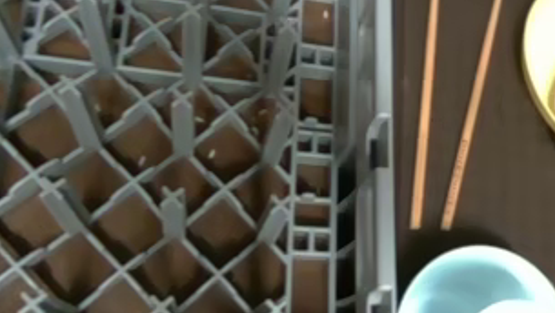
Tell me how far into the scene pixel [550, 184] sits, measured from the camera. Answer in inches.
approx. 17.0 in
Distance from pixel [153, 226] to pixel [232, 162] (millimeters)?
approx. 63 mm
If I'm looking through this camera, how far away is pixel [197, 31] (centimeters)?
approx. 41.1 cm
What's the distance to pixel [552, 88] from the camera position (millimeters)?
approx. 459 mm
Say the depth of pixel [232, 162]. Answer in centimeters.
approx. 40.0 cm
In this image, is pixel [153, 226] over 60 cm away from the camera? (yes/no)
no
